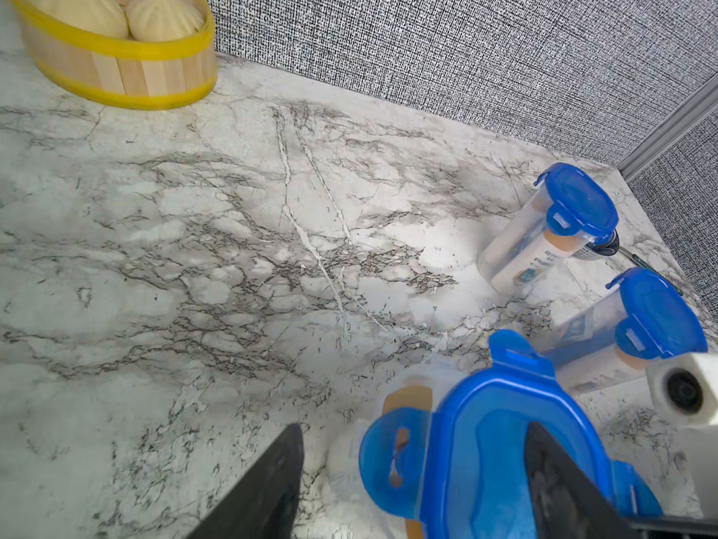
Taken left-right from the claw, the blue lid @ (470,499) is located 1 inch to the right.
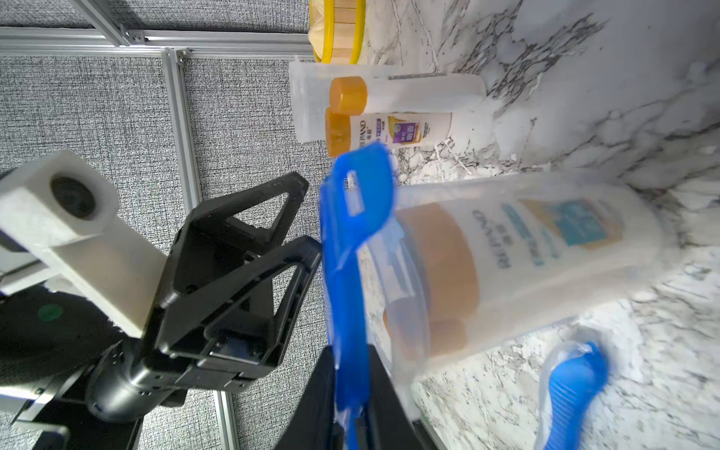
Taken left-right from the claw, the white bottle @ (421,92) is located 2 inches to the right.
